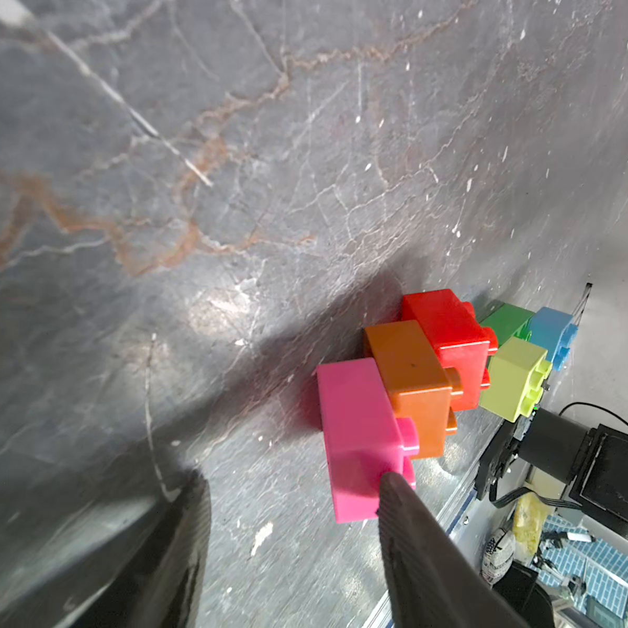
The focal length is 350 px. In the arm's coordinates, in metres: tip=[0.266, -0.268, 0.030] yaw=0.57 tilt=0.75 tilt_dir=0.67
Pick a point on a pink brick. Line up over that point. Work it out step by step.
Pink brick: at (358, 436)
Going straight down, the gripper lands at: (255, 461)
Offset right in the picture ≈ 0.014 m
Offset up in the picture ≈ 0.018 m
Picture right, in the arm's axes = (cos(yaw), sin(yaw)) = (cos(0.57), sin(0.57)) = (0.842, 0.540)
Picture up, in the arm's axes = (-sin(yaw), cos(yaw)) = (-0.540, 0.842)
Move = offset right × picture right + offset up × picture up = 0.014 × (0.842, 0.540) + 0.018 × (-0.540, 0.842) = (0.002, 0.023) m
New position = tip + move = (0.266, -0.268) + (0.002, 0.023) = (0.268, -0.245) m
Distance to move = √(0.002² + 0.023²) = 0.023 m
Lined up before the move (within 0.02 m)? 0.023 ≥ 0.02, so no
